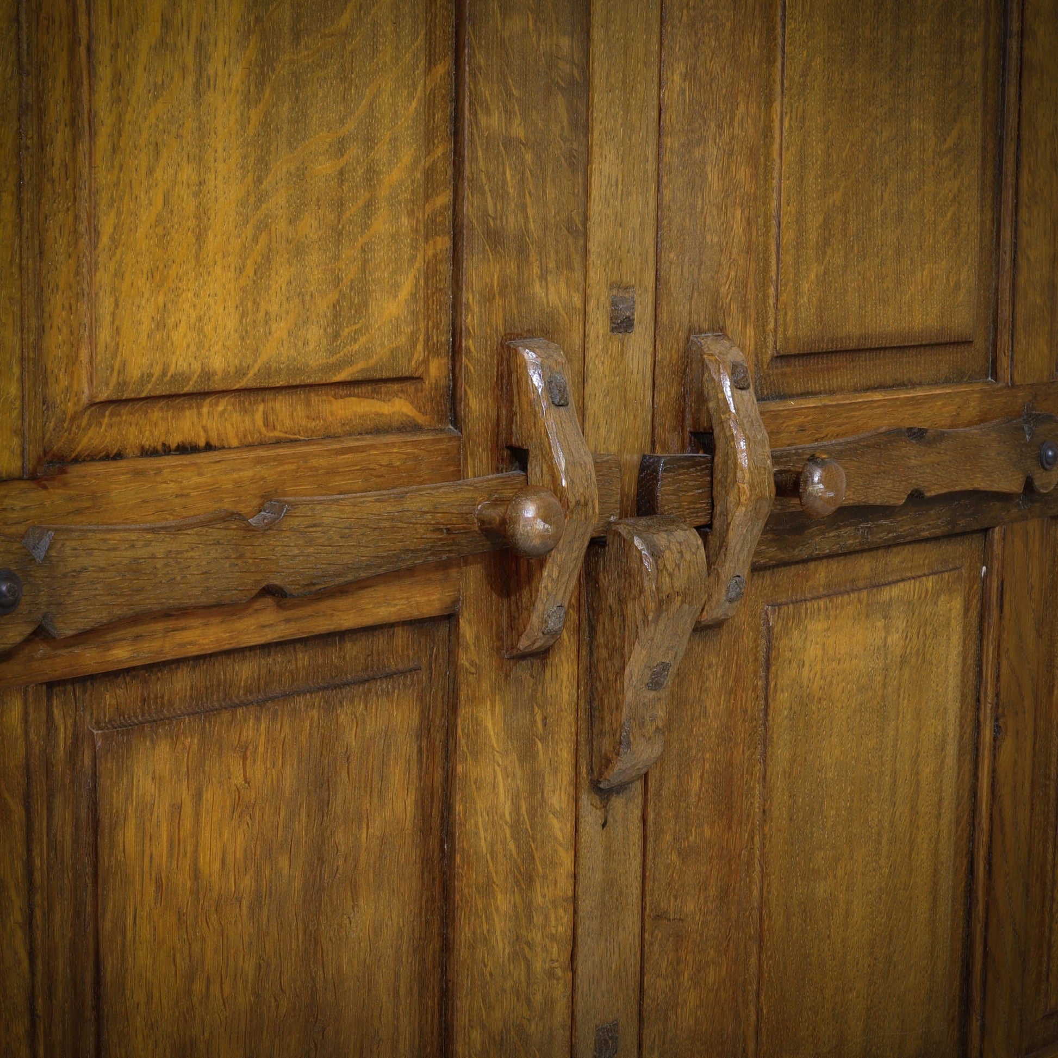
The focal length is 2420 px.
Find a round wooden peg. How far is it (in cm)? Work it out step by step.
Position in the image: (525, 522)
Edges: (477, 517), (565, 525)
Size in the image = sqrt((565 - 477)**2 + (525 - 517)**2) = 88 px
True size ~ 4.2 cm
Distance = focal length * true size / size in the image = 2420 * 4.2 / 88 = 115.5 cm
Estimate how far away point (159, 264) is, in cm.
107.0
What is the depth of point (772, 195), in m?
1.290
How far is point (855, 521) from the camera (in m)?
1.364
